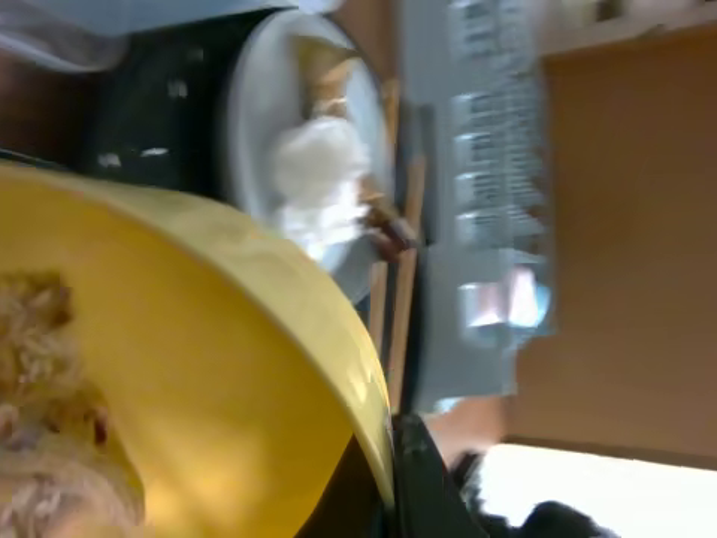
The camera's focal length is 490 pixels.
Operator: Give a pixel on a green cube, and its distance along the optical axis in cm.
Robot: can't see any green cube
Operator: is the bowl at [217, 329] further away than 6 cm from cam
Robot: yep
